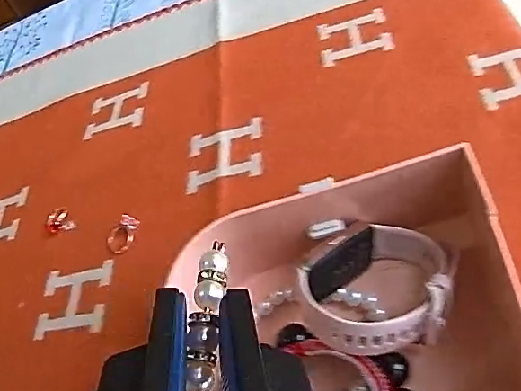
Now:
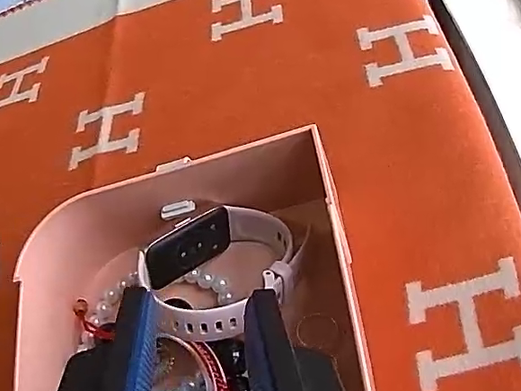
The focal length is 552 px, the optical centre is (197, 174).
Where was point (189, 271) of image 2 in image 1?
[337, 290]
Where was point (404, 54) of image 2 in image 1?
[515, 79]
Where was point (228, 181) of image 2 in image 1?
[375, 200]
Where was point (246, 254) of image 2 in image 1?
[389, 272]
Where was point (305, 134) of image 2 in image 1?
[456, 153]
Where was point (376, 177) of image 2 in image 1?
[506, 195]
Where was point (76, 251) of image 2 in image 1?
hidden
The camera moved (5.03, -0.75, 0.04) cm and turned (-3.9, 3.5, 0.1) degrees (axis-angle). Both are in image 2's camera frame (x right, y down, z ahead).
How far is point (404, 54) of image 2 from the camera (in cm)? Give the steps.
In image 1: (515, 79)
Lens distortion: too large to triangulate
Depth by eye ≈ 26.9 cm
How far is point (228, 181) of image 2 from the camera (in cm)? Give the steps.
In image 1: (375, 200)
Lens distortion: too large to triangulate
Depth by eye ≈ 22.5 cm
